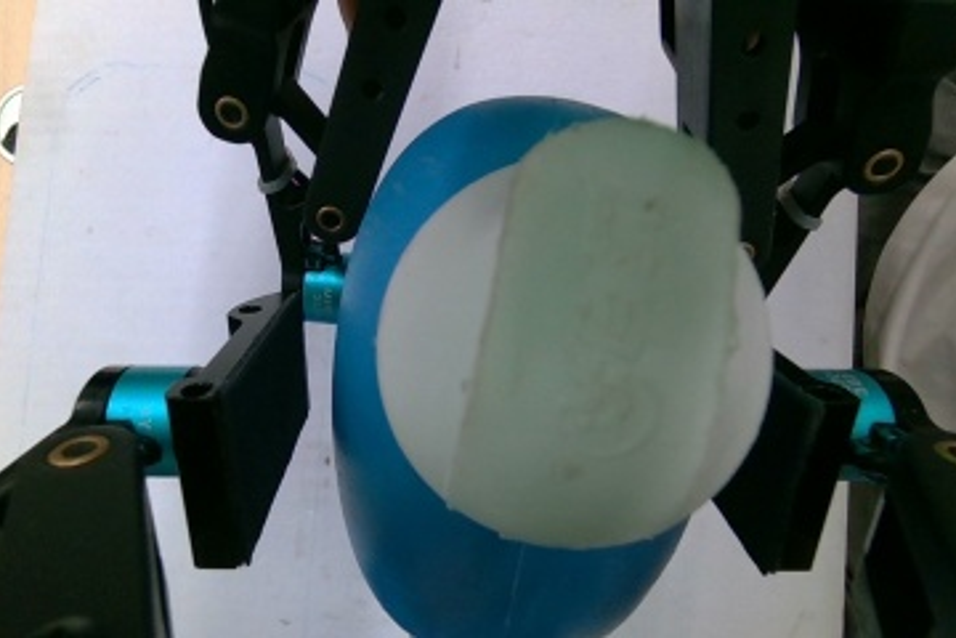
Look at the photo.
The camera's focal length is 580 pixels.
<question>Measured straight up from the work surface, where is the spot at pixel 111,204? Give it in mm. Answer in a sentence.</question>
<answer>Its height is 0 millimeters.</answer>
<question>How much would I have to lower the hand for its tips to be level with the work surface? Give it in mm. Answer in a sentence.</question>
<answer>The tips are 220 millimeters up.</answer>
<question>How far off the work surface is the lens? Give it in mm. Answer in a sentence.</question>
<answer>It's 334 millimeters up.</answer>
